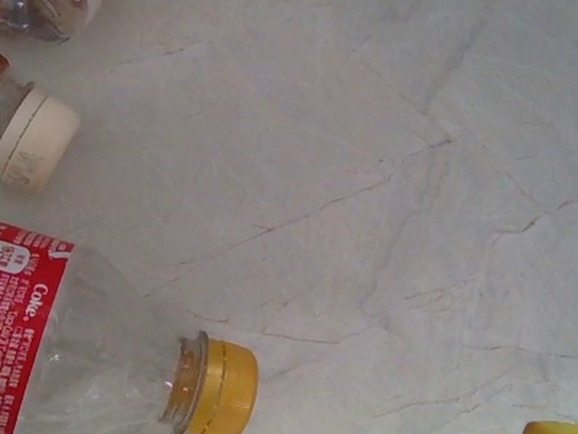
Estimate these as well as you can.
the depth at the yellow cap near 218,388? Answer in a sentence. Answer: It's 15.9 centimetres away.
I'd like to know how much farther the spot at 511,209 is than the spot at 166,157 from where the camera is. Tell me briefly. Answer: Roughly 5.4 centimetres.
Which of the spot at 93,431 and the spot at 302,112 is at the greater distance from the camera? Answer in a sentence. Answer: The spot at 302,112, it's more distant.
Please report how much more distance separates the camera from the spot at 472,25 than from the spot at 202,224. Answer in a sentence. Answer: The spot at 472,25 is 7.1 centimetres farther back.
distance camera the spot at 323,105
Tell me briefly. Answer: Roughly 24.4 centimetres.
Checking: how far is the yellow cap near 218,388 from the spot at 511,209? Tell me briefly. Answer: About 17.0 centimetres apart.
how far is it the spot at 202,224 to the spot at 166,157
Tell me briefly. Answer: Straight line: 2.9 centimetres.
